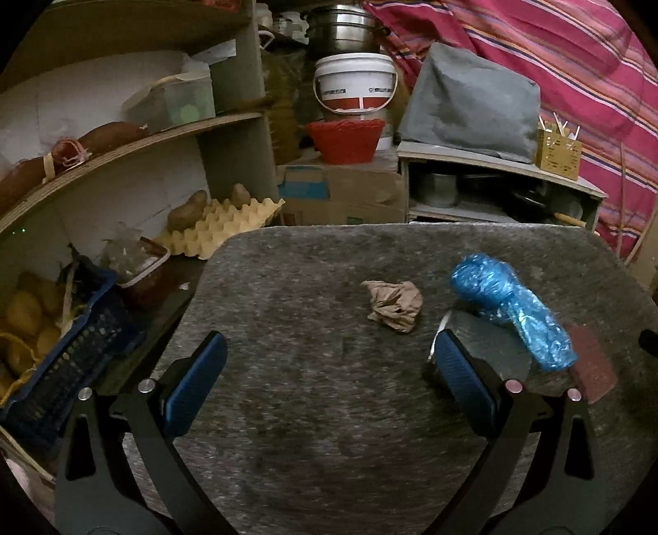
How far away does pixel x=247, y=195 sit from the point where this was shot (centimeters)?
67.9 centimeters.
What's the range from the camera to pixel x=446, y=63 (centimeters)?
56.1 centimeters.
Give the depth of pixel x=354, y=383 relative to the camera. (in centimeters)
18.5 centimeters.
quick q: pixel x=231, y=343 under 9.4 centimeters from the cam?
Nope.
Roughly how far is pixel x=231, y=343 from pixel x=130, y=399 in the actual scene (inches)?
7.0 inches.
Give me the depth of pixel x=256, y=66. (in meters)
0.503 meters.
